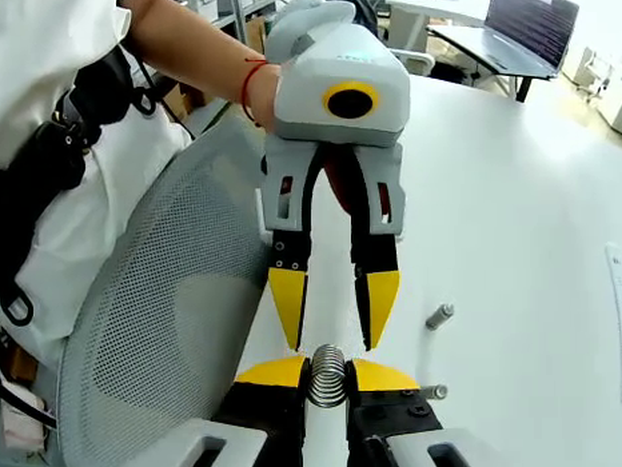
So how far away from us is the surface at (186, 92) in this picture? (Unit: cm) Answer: 154.8
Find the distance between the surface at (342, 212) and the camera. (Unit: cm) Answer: 38.7
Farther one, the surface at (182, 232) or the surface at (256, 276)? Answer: surface at (256, 276)
